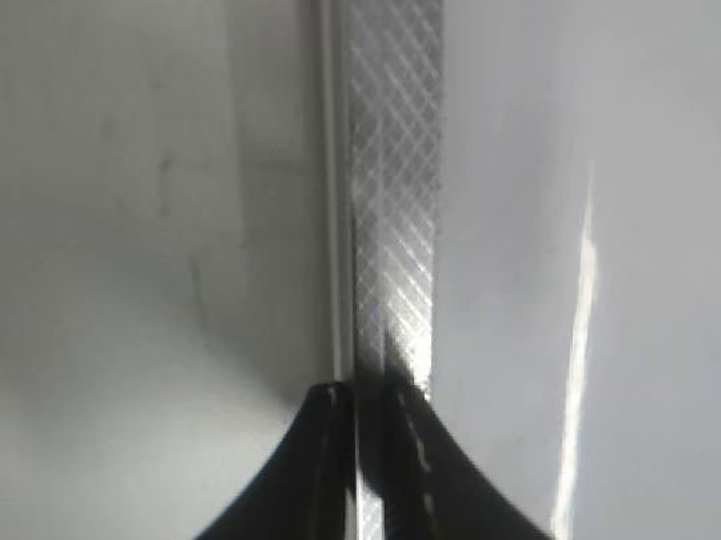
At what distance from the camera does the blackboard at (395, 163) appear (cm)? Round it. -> 11 cm, roughly.
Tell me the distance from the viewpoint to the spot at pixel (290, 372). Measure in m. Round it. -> 0.12 m from the camera.
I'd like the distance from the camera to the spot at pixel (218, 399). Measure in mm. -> Estimated at 119 mm.
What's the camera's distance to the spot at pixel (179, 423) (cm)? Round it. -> It's roughly 12 cm from the lens.
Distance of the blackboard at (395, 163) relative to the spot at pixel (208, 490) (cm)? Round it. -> It comes to 7 cm.
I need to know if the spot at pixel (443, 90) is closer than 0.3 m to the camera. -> yep
